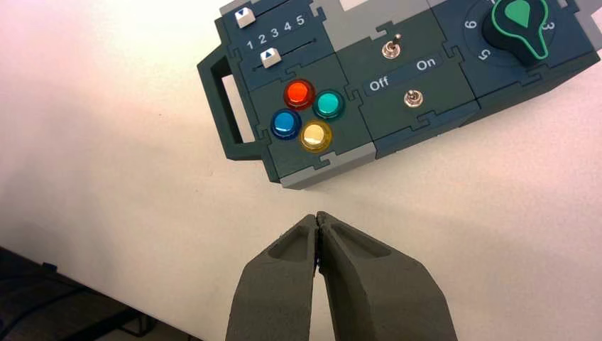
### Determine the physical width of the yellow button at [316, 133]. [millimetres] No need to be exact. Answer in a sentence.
Measured across, the yellow button at [316, 133] comes to 30 millimetres.

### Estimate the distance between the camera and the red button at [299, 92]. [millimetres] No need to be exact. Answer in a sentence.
The red button at [299, 92] is at a depth of 301 millimetres.

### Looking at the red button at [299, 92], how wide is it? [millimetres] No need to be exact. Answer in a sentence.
To fit around the red button at [299, 92], the fingers should spread 31 millimetres.

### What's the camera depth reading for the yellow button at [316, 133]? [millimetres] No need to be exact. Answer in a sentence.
The yellow button at [316, 133] has a depth from the camera of 293 millimetres.

